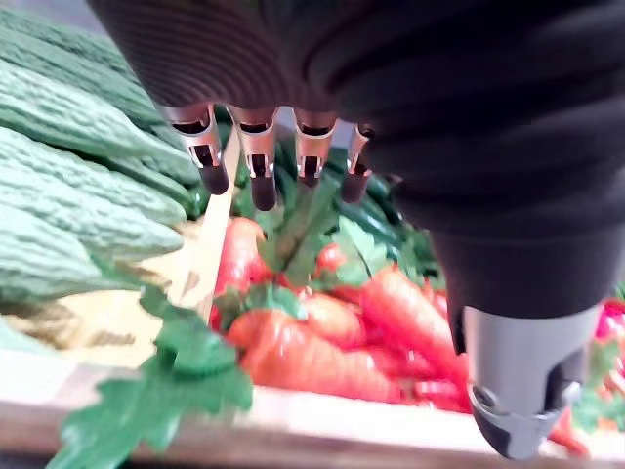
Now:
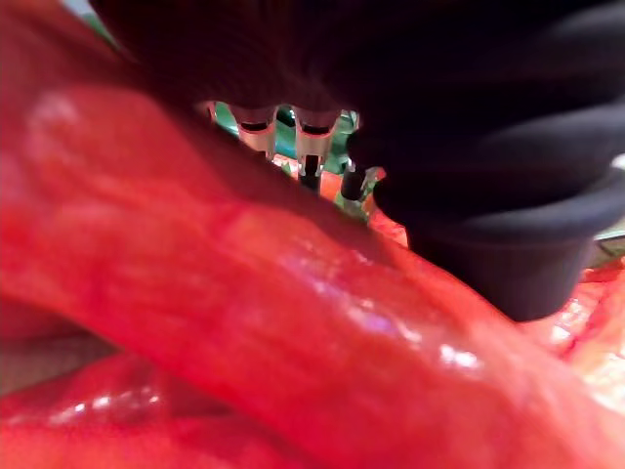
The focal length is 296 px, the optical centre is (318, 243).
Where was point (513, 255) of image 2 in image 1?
on the gripper
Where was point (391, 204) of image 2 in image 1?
on the gripper
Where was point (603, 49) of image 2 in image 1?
on the gripper
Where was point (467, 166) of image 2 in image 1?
on the gripper
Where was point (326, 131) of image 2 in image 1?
on the gripper
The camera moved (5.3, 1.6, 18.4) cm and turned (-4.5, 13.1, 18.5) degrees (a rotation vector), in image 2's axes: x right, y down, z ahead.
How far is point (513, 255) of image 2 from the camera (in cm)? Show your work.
Same point in image 1: it moves with the camera, so can't triangulate
Estimated depth ~ 5.6 cm
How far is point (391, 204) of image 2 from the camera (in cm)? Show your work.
Same point in image 1: it moves with the camera, so can't triangulate
Estimated depth ~ 6.7 cm
